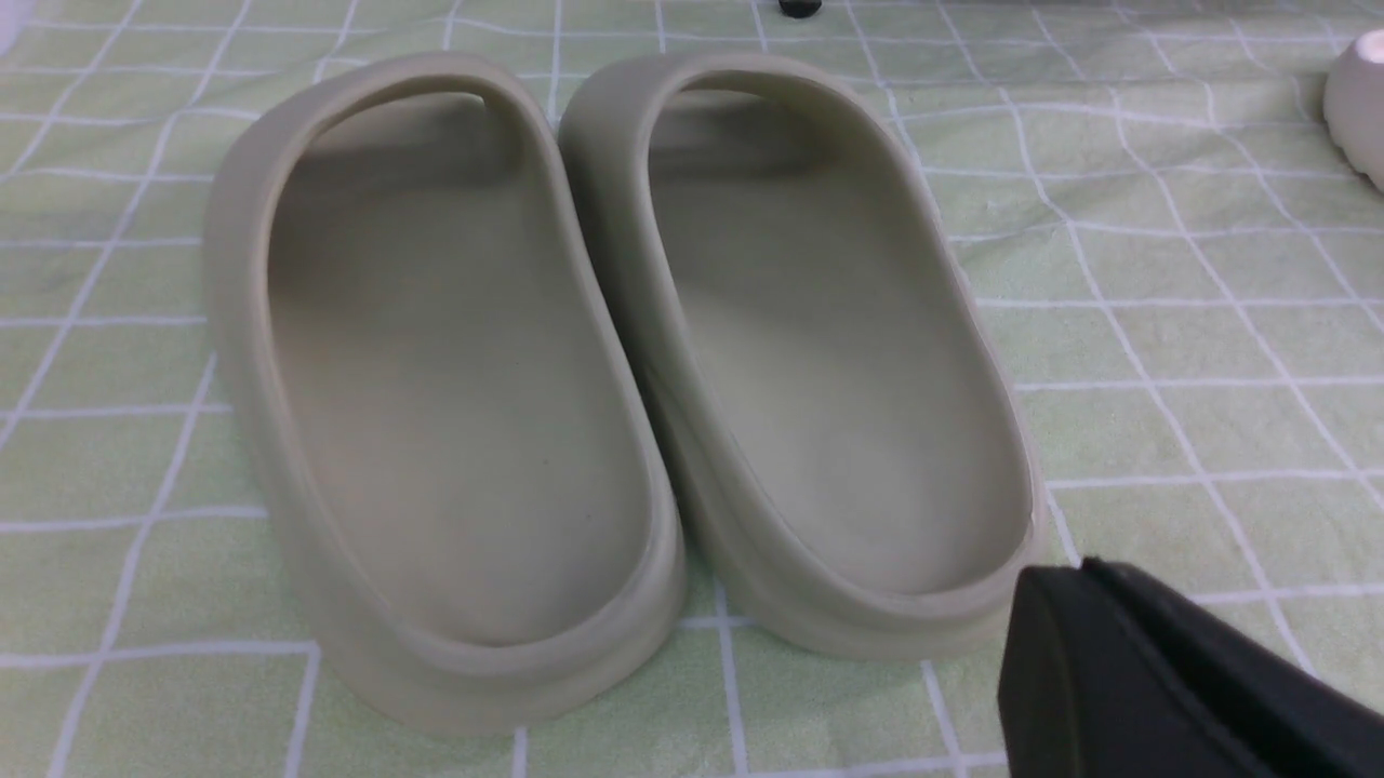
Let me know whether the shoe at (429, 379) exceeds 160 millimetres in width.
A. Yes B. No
B
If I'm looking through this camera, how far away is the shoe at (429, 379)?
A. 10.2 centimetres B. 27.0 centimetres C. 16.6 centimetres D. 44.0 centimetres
B
